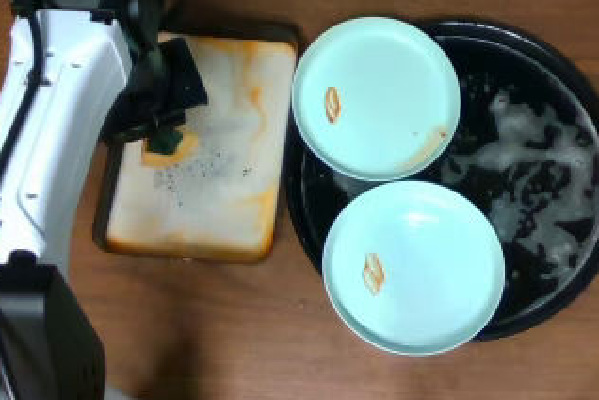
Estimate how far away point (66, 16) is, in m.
0.541
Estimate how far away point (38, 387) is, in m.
0.438
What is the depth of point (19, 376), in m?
0.436
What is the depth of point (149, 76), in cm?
66.1
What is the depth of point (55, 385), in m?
0.437
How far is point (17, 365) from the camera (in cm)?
43.3
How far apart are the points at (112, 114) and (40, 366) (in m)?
0.324
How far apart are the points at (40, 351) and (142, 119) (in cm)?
32.0
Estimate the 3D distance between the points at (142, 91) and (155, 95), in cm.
1.3
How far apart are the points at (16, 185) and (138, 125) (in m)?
0.263
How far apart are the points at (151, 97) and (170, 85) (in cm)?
3.1
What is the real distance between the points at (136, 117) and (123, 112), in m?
0.013
